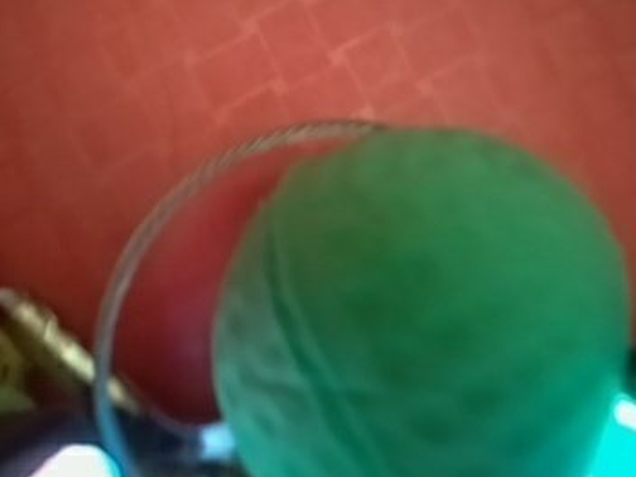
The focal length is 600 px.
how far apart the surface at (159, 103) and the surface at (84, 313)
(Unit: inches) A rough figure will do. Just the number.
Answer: 1
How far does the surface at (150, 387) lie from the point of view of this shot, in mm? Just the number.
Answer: 73
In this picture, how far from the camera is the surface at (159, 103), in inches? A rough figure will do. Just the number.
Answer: 3
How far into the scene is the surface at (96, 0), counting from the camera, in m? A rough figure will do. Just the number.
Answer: 0.07
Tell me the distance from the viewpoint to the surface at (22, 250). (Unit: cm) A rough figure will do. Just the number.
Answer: 7
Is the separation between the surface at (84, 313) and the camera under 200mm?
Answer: Yes
